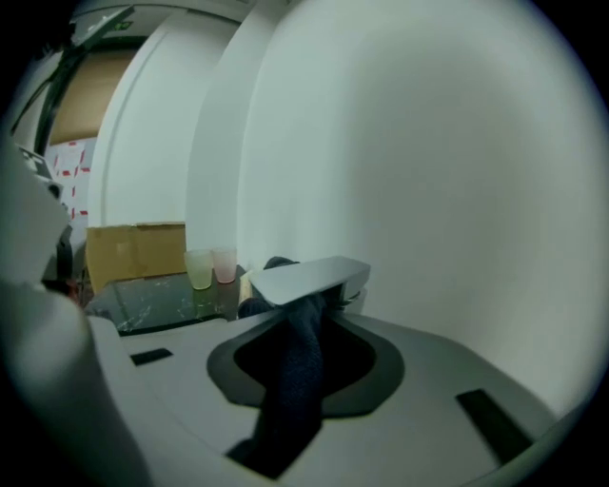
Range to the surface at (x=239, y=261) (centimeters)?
Maybe 56.4 centimeters.

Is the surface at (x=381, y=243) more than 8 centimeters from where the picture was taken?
yes

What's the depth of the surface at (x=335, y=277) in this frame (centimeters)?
Around 11.0 centimeters.

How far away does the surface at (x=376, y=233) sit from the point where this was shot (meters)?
I'd say 0.165 meters.

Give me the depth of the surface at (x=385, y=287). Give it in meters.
Its depth is about 0.158 meters.

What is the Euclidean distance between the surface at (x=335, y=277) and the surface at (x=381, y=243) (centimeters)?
Looks like 8.8 centimeters.

